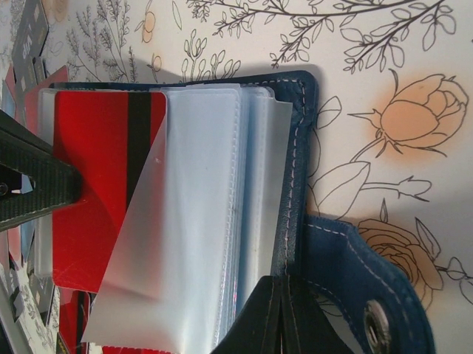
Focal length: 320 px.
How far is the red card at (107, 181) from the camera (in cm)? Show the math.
Real size ≈ 7.7 cm
Edges: (104, 273), (110, 91)
Size in the image = sqrt((110 - 104)^2 + (273 - 91)^2) = 182 px
Distance = focal length * real size / size in the image = 320 * 7.7 / 182 = 13.5 cm
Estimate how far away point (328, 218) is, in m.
0.09
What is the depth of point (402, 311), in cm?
7.2
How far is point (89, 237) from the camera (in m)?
0.14
